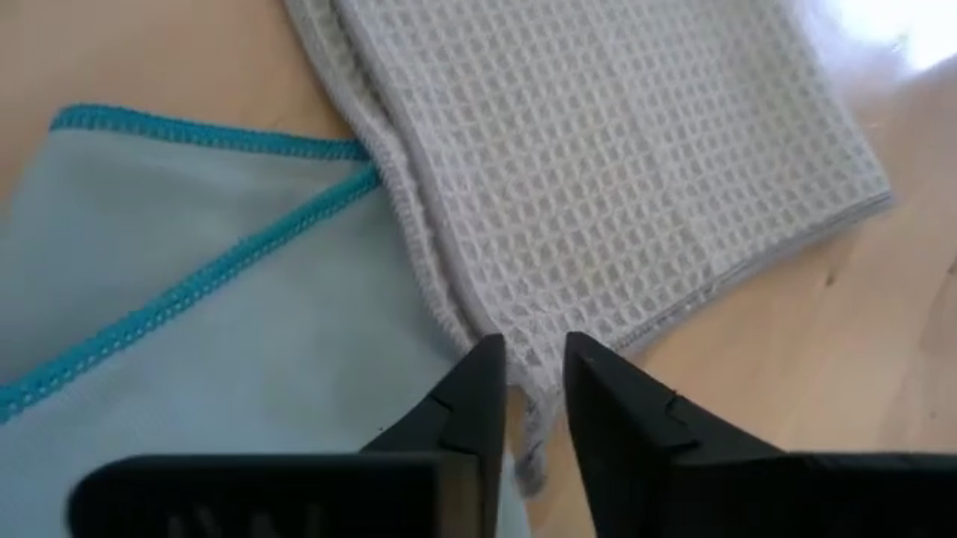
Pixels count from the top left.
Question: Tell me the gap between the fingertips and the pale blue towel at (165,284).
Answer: About 0.098m.

